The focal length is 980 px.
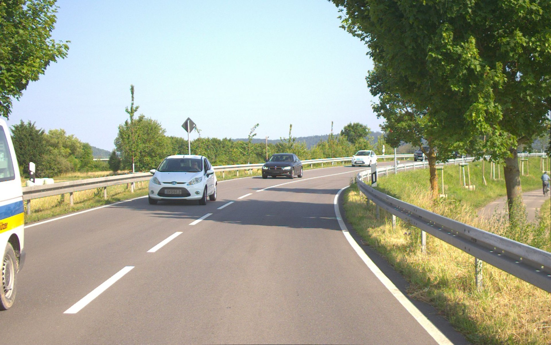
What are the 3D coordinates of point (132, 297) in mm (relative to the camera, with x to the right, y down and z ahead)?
(-1508, 1356, 10486)

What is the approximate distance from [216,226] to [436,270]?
9315 mm

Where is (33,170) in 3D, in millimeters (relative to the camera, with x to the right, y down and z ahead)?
(-2599, 14, 10647)

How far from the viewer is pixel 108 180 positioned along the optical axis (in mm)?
30457

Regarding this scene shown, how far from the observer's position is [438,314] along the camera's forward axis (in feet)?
31.6

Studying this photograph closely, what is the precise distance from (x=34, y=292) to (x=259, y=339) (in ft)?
10.8

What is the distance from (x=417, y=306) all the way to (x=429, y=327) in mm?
1265

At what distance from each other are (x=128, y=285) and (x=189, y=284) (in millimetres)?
725

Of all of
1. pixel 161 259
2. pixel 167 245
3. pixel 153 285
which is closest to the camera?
pixel 153 285

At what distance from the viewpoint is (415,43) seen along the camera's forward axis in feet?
62.9

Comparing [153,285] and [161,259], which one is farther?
[161,259]

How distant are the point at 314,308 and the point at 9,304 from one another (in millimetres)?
3088

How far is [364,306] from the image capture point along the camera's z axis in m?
10.1

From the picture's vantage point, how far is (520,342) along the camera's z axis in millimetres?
7659

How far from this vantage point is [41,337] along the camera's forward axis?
8.27 meters

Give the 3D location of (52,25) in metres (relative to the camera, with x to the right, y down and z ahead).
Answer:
(-5.56, -3.56, 24.65)

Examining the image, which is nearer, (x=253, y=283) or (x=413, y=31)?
(x=253, y=283)

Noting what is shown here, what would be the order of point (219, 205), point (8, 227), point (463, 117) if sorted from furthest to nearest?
1. point (219, 205)
2. point (463, 117)
3. point (8, 227)

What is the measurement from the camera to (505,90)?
65.3 ft

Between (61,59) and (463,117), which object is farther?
(61,59)

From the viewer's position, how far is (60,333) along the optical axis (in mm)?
8406

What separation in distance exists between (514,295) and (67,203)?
18.5m

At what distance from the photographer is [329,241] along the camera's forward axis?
57.7 feet
